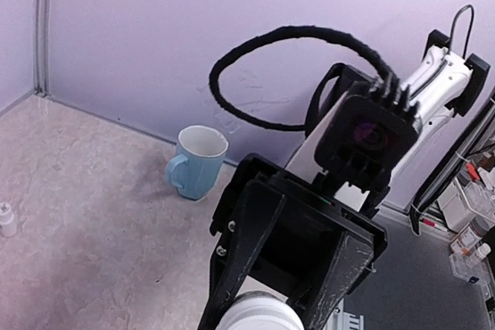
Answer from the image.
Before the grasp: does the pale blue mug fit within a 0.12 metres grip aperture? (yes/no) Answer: yes
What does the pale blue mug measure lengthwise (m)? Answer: Maybe 0.124 metres.
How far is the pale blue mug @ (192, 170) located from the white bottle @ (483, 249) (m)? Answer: ~0.728 metres
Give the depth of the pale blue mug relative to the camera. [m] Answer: I'd estimate 0.492 metres.
